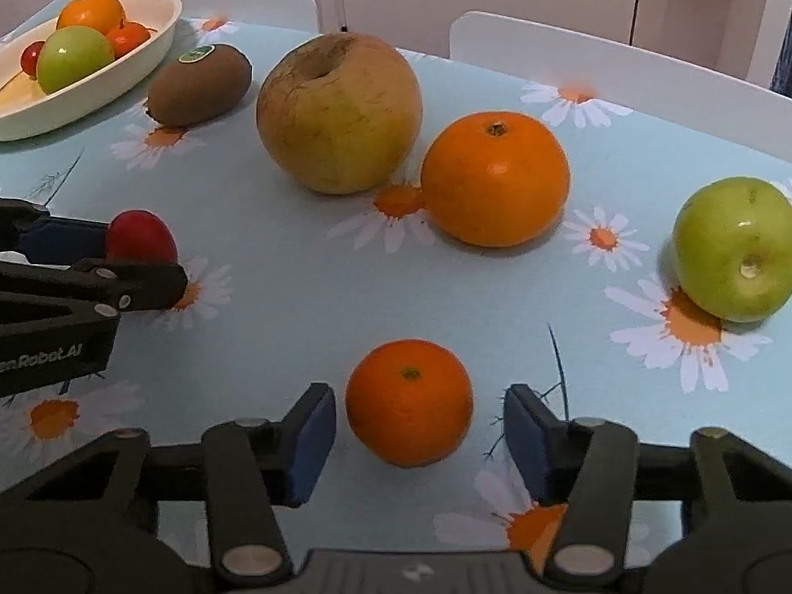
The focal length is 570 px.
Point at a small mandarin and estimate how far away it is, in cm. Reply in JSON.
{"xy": [410, 401], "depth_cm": 13.0}
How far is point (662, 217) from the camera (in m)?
0.234
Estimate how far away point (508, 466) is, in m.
0.162
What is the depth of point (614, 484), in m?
0.074
